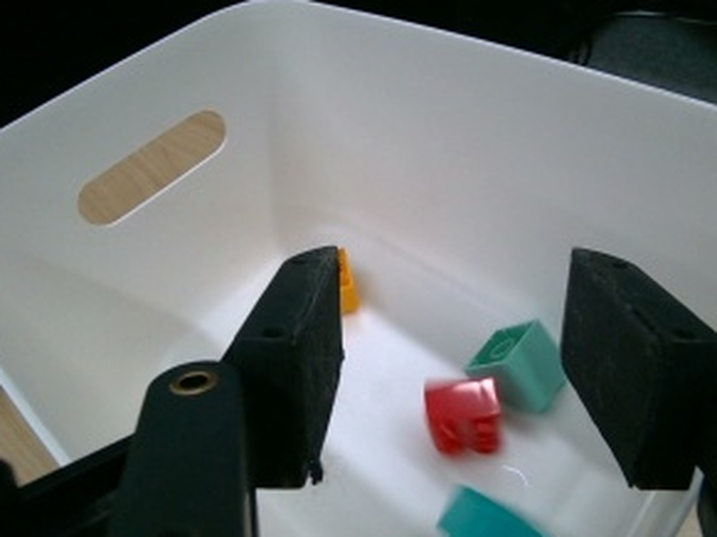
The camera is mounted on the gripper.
Question: Work out whether the mint brick at pixel x=521, y=360 or the blurred teal brick at pixel x=494, y=533 is the more distant one.
Answer: the mint brick

Question: is the red brick at pixel x=461, y=415 closer than 6 inches to the camera
Answer: no

Question: Identify the one closer to the camera: the bin at pixel x=678, y=136 or the spot at x=405, y=254.
Answer: the bin at pixel x=678, y=136

Question: What is the depth value of the spot at x=703, y=454 (inches)?
Answer: around 2.7 inches

